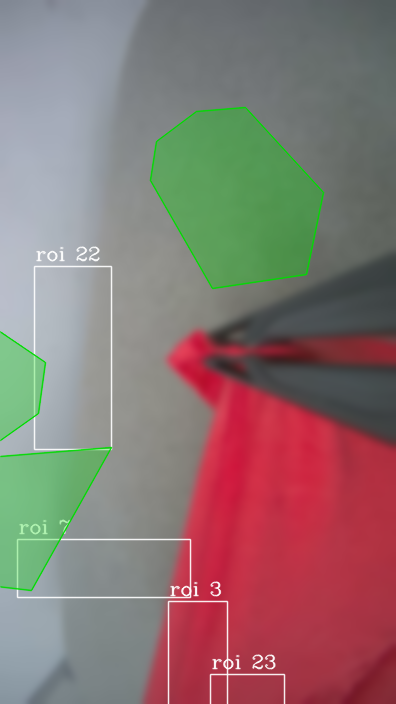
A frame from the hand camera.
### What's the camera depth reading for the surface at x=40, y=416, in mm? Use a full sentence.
From the viewpoint of this photo, the surface at x=40, y=416 is 465 mm away.

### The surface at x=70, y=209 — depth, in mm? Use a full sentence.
The range from the camera to the surface at x=70, y=209 is 416 mm.

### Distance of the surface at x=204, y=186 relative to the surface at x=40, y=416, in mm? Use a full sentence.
The surface at x=204, y=186 lies at a distance from the surface at x=40, y=416 of about 446 mm.

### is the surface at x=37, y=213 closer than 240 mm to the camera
no

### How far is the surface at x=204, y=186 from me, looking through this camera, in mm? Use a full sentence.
The surface at x=204, y=186 has a depth from the camera of 236 mm.

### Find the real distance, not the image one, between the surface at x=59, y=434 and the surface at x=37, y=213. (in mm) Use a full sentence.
From the surface at x=59, y=434 to the surface at x=37, y=213 it is 381 mm.

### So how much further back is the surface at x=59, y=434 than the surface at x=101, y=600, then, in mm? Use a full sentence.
In this image, the surface at x=59, y=434 is behind the surface at x=101, y=600 by roughly 136 mm.

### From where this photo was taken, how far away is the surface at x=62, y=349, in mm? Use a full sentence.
The scene depth at the surface at x=62, y=349 is 470 mm.

